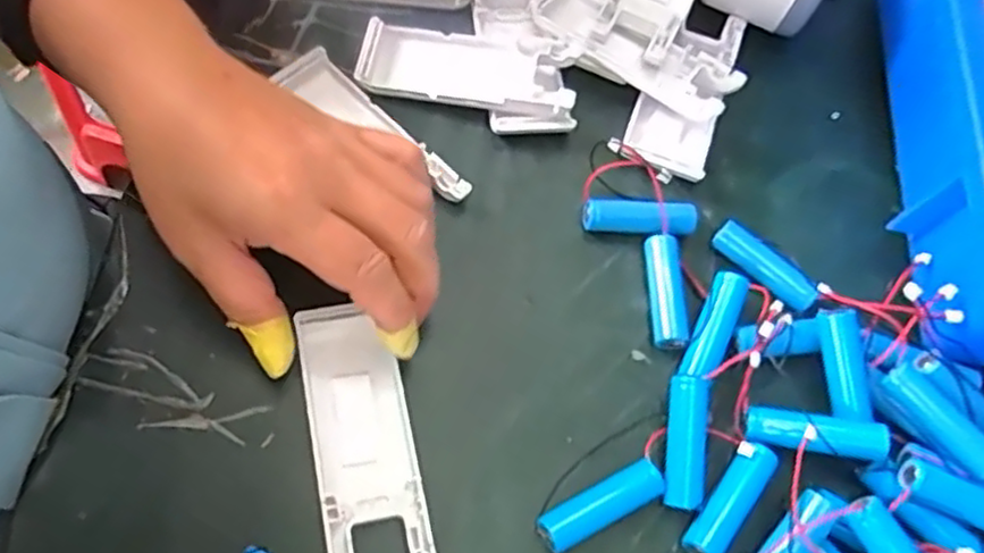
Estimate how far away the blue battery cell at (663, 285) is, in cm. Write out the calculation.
Edges: (661, 234), (672, 349)
True span: about 5.1 cm
Apparent span = sqrt((672 - 661)^2 + (349 - 234)^2) = 116 px
Focal length: about 740 px
Depth = focal length * true span / apparent span = 740 * 5.1 / 116 = 32.5 cm
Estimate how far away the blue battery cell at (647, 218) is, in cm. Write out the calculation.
Edges: (582, 214), (698, 220)
True span: about 5.3 cm
Apparent span = sqrt((698 - 582)^2 + (220 - 214)^2) = 116 px
Depth = focal length * true span / apparent span = 740 * 5.3 / 116 = 33.8 cm
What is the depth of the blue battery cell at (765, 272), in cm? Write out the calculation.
Edges: (717, 230), (815, 303)
True span: about 5.4 cm
Apparent span = sqrt((815 - 717)^2 + (303 - 230)^2) = 122 px
Depth = focal length * true span / apparent span = 740 * 5.4 / 122 = 32.8 cm
